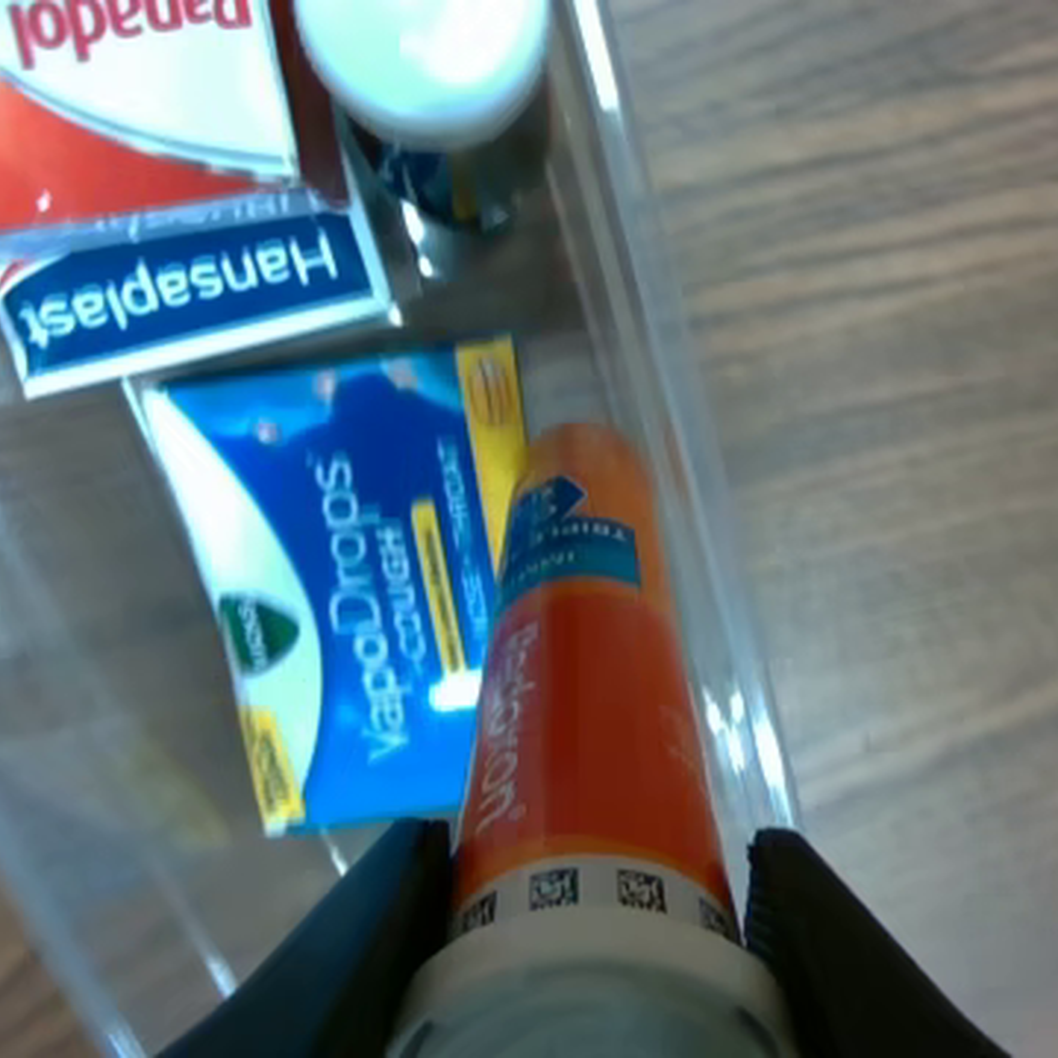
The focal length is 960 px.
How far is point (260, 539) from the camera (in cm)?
21.2
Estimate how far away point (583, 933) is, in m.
0.07
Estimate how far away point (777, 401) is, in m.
0.24
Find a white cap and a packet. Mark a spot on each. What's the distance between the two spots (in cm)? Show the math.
White cap: at (427, 63), depth: about 11.1 cm
Packet: at (342, 465), depth: about 21.0 cm
Offset across the image: about 5.4 cm
Depth offset = 21.0 - 11.1 = 9.9 cm
Total distance = sqrt(offset across the image^2 + depth offset^2) = sqrt(5.4^2 + 9.9^2) = 11.3 cm
